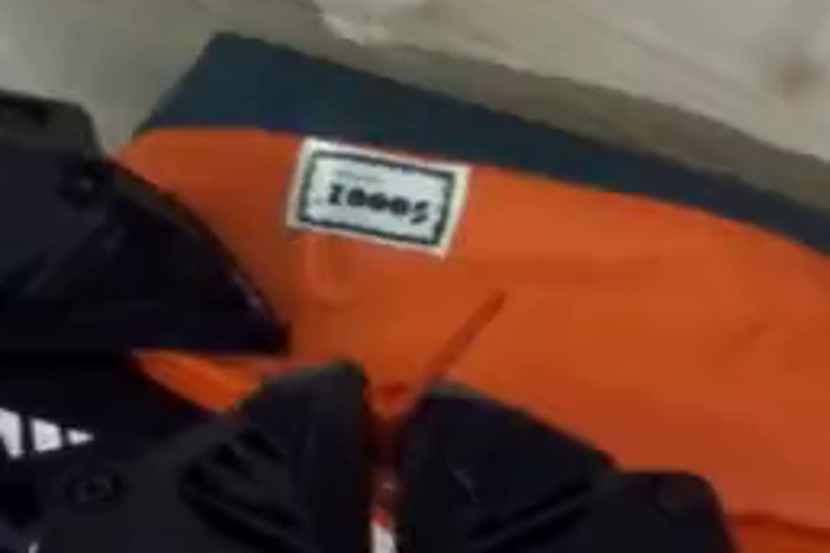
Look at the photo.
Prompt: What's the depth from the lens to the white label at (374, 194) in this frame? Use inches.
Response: About 10.0 in

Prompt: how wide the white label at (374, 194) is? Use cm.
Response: About 1.8 cm

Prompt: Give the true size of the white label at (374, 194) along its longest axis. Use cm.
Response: About 3.6 cm

